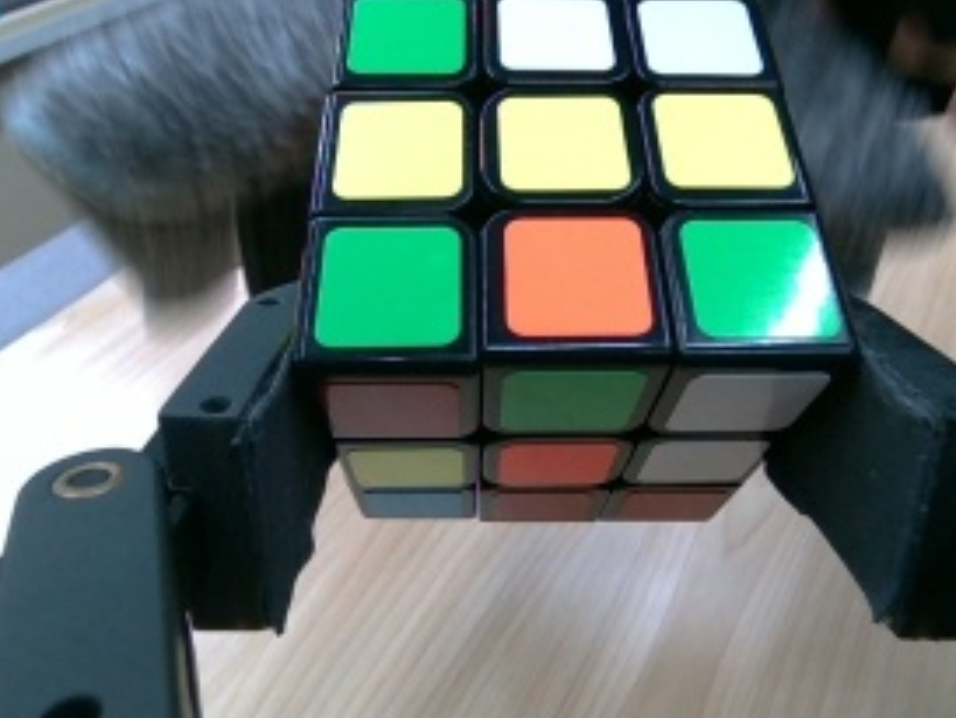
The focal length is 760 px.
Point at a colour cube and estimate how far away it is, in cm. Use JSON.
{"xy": [572, 330], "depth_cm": 8.0}
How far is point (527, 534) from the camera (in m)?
0.28
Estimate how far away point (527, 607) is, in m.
0.25
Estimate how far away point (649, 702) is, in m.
0.22
